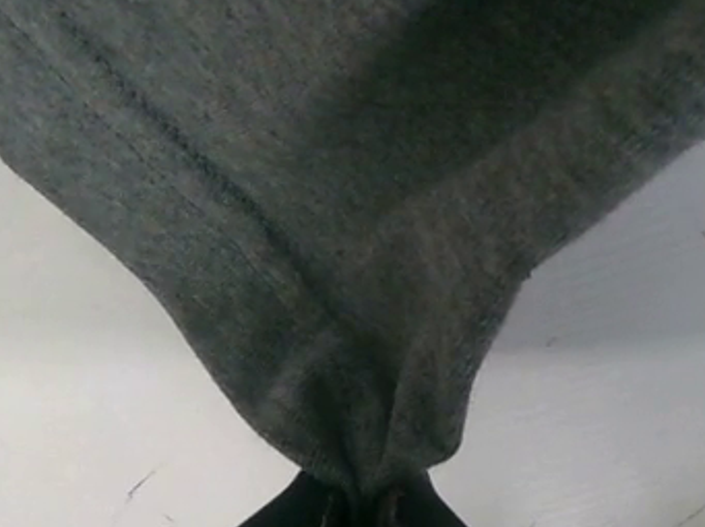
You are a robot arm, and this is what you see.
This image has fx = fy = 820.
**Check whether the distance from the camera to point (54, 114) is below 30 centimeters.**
yes

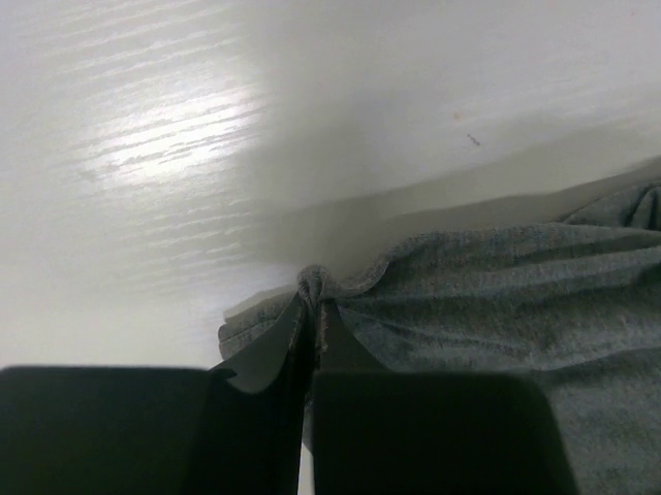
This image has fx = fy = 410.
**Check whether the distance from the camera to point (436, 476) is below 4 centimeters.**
yes

